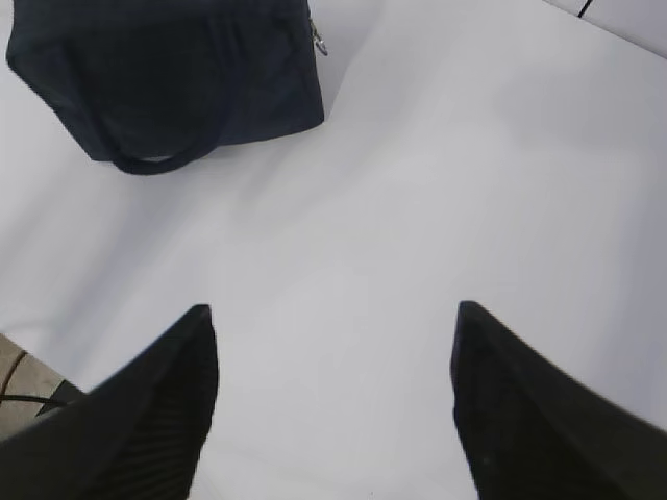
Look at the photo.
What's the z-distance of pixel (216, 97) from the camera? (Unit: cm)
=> around 42.1 centimeters
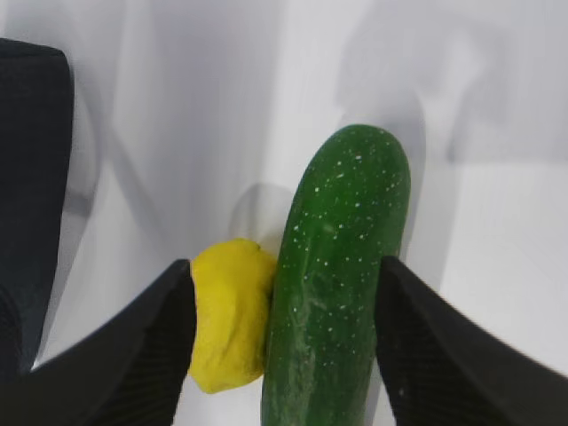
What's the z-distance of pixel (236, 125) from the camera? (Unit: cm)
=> around 21.6 centimeters
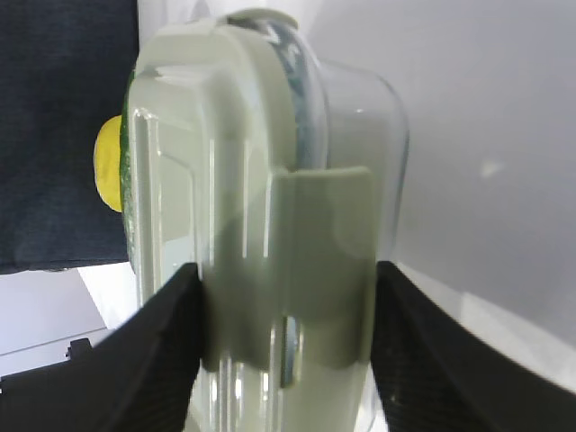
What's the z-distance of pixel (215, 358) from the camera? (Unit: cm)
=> around 11.2 centimeters
